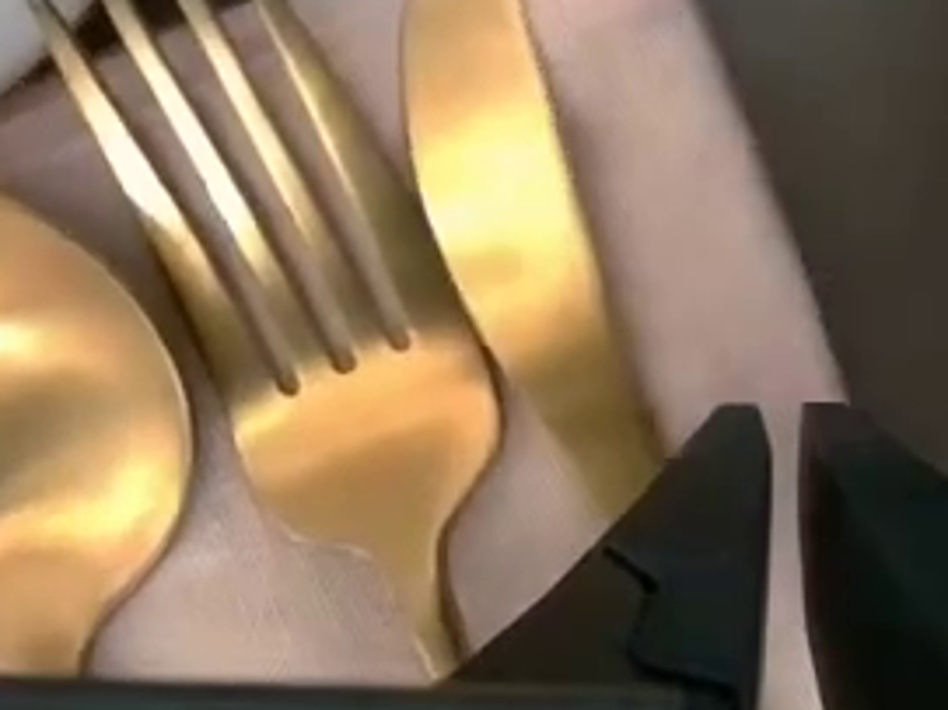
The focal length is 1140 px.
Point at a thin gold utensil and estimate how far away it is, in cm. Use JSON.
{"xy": [320, 299], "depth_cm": 11.4}
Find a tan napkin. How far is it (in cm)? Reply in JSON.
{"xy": [257, 610], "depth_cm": 11.6}
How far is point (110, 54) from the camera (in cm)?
11.1
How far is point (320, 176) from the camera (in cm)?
11.3
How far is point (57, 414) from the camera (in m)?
0.109
